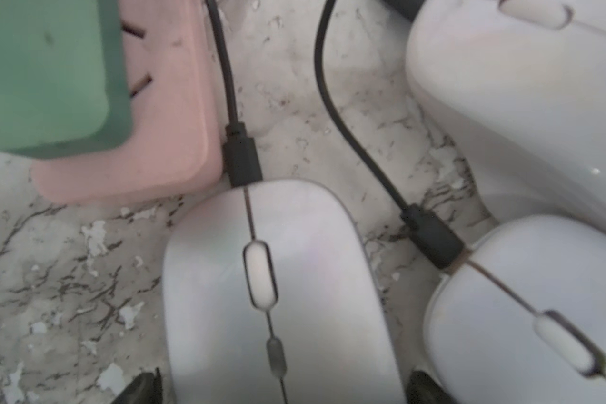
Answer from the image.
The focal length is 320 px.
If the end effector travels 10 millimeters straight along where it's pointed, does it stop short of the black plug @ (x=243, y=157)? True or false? True
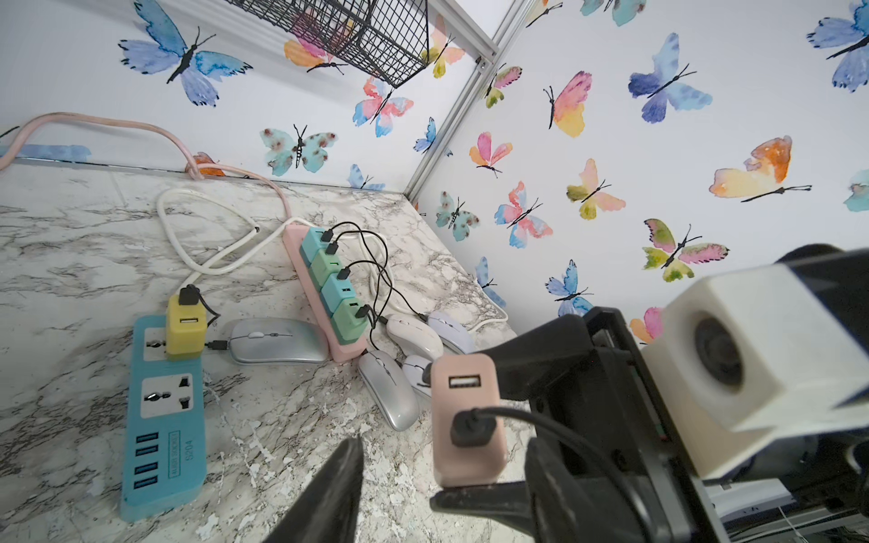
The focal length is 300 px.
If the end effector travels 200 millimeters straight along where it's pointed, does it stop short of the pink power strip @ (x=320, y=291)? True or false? True
